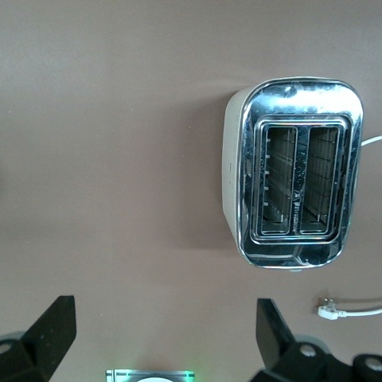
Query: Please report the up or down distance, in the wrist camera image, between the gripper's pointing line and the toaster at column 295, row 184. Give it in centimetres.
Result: Up 4.3 cm.
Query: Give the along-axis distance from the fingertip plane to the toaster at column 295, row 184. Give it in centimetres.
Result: 23.8 cm.
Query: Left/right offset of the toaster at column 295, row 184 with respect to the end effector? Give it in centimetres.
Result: Right 15.0 cm.
